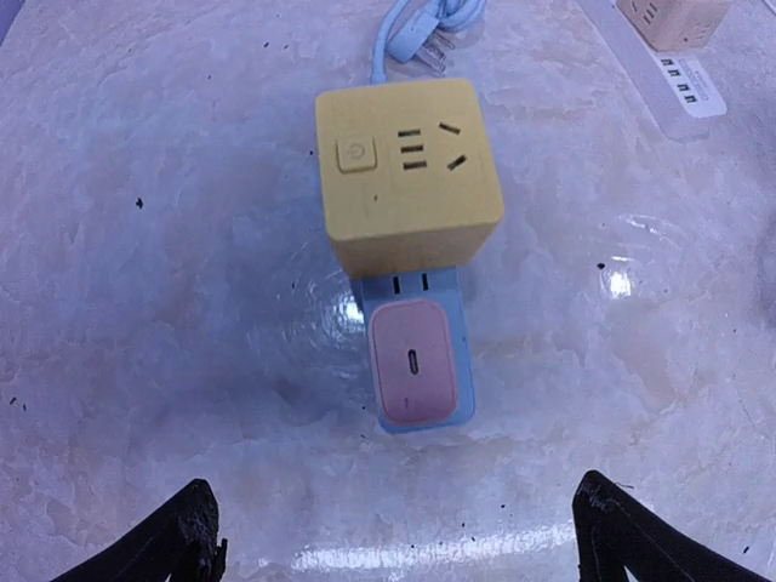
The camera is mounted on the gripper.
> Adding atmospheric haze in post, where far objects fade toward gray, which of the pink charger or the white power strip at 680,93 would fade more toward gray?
the white power strip
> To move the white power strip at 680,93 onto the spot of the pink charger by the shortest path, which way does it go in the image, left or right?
left
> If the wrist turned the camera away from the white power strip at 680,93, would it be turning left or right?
left
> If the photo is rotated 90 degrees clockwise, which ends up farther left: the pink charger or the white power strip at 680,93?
the pink charger
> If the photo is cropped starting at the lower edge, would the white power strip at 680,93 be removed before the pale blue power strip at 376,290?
no
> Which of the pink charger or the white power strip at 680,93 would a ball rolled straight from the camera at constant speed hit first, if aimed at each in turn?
the pink charger
